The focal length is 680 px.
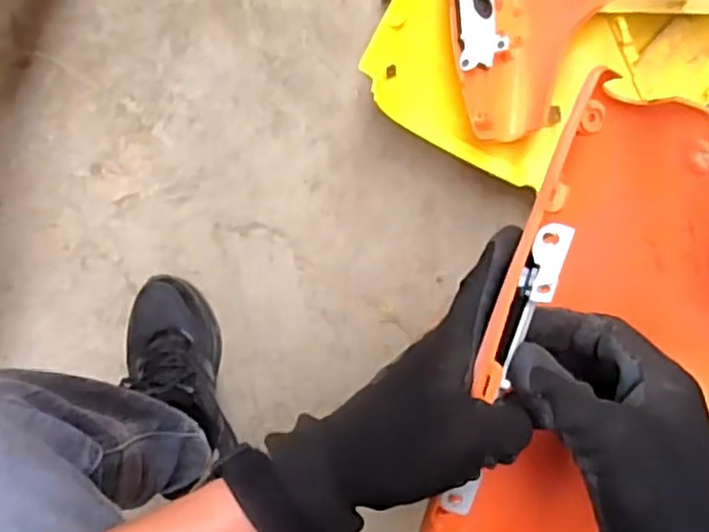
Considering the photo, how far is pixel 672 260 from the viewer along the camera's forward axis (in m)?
0.367

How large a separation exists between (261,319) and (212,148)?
8.88 inches

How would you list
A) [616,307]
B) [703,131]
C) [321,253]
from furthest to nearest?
[321,253]
[616,307]
[703,131]

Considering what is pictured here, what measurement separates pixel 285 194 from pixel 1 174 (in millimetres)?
342

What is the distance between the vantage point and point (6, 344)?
0.826 m

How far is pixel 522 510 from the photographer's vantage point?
415 mm

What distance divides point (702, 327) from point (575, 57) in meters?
0.538

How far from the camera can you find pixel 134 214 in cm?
85.7

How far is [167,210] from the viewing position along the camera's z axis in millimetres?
853

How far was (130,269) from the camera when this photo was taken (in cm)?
84.8

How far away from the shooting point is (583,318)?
345 millimetres

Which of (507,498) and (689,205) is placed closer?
(689,205)

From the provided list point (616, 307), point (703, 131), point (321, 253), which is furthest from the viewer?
point (321, 253)

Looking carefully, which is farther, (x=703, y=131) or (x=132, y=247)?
(x=132, y=247)

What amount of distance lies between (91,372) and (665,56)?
792 mm

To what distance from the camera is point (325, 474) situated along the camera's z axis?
294 mm

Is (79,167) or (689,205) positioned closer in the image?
(689,205)

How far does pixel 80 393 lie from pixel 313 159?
0.454 metres

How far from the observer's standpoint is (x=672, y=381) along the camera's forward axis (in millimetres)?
312

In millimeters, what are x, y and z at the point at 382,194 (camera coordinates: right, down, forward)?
(37, -87, 845)

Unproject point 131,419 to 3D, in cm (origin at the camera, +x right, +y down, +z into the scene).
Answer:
(-18.0, 12.5, 56.4)

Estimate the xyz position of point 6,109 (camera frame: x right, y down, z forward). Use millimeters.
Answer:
(-424, -189, 882)

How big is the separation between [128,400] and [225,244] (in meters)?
0.326
